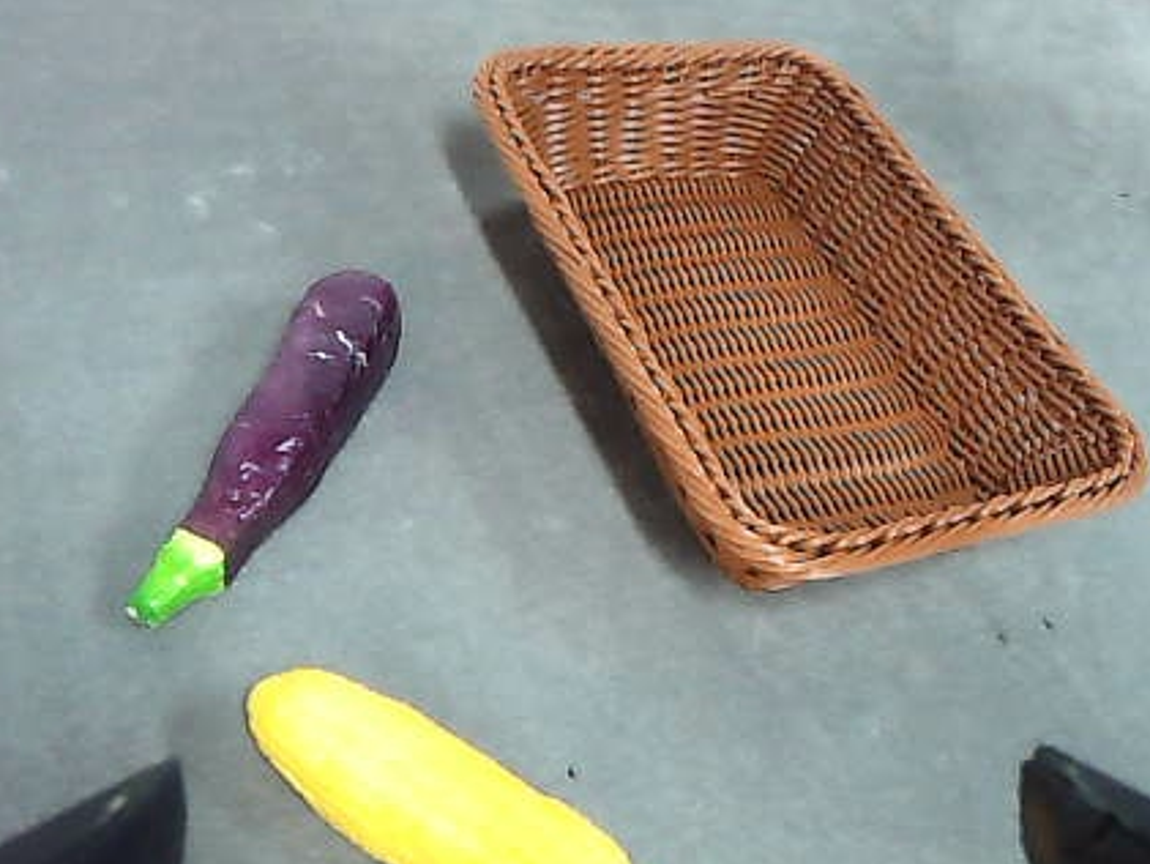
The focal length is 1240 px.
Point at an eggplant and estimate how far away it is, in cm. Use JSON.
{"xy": [329, 365], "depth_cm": 44.9}
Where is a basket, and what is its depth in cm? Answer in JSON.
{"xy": [845, 384], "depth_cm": 55.5}
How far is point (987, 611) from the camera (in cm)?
50.3
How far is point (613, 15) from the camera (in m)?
0.72
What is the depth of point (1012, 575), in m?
0.52
